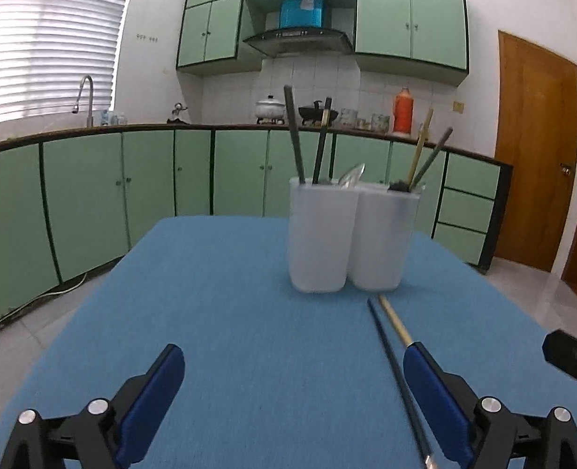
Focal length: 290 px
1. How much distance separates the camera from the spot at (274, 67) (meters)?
Estimated at 2.297 m.
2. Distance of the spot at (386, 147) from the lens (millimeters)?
Looks like 1685 mm.
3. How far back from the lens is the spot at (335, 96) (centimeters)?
Maybe 219.6 cm.
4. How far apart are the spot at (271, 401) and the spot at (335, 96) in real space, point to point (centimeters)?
I'd say 242.2 cm.
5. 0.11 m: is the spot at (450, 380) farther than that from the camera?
No.
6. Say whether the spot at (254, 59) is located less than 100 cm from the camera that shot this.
No.
